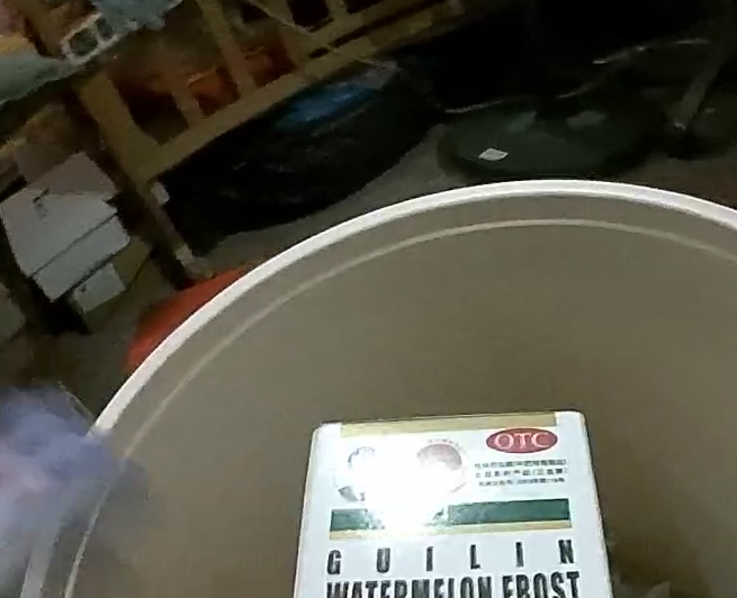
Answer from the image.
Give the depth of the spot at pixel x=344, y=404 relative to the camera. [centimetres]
25.8 cm.
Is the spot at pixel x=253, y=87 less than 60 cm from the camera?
No.
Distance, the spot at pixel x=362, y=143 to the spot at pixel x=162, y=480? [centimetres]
94.6 cm.
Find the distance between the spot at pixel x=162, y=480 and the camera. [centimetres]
21.8 cm.
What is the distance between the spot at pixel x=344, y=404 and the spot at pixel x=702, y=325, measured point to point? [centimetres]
13.2 cm.
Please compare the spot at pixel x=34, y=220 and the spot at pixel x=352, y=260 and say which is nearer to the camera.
The spot at pixel x=352, y=260.
